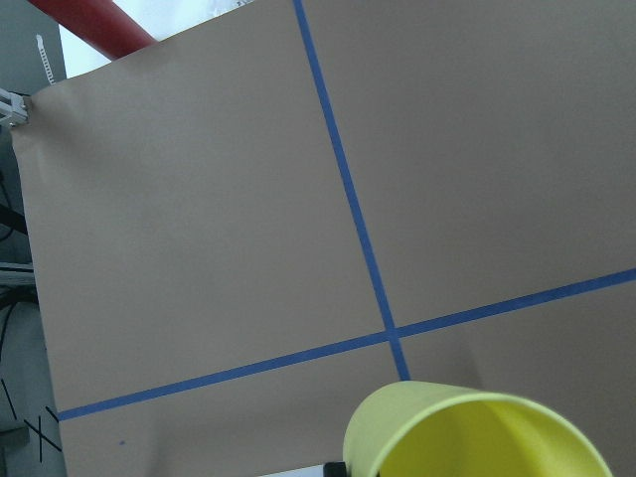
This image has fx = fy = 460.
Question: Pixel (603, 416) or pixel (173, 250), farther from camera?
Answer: That's pixel (173, 250).

